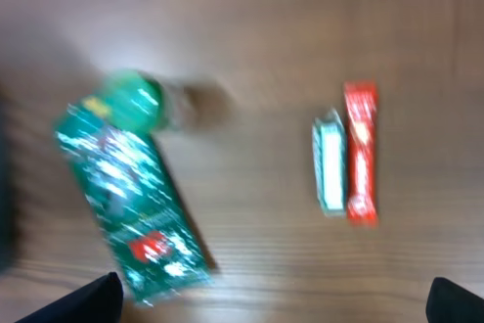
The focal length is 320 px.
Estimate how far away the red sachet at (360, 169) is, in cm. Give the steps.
Real size ≈ 16.0 cm
Opposite edges: (360, 82), (360, 222)
Apparent size = 222 − 82 = 140 px
Distance from the camera = focal length × real size / apparent size = 320 × 16.0 / 140 = 36.6 cm
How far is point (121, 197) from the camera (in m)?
0.436
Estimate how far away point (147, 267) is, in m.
0.447
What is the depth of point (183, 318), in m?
0.465
